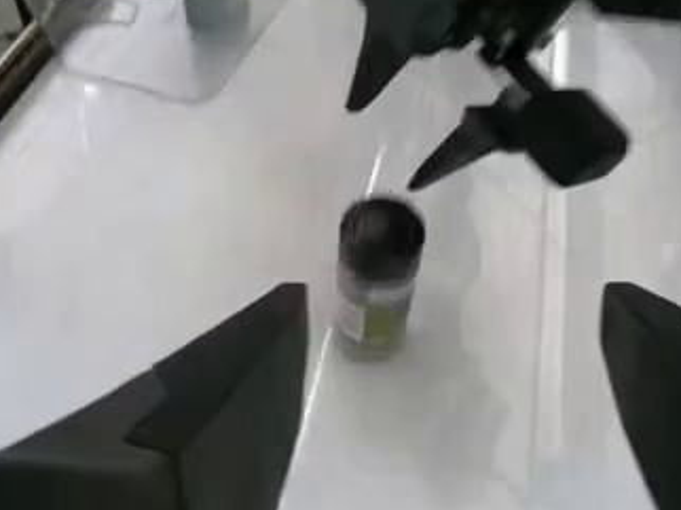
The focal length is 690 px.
### What width must the gripper clear to close on the black-lidded jar seen at x=381, y=233 in cm? A rough figure will do. Just the number.
4

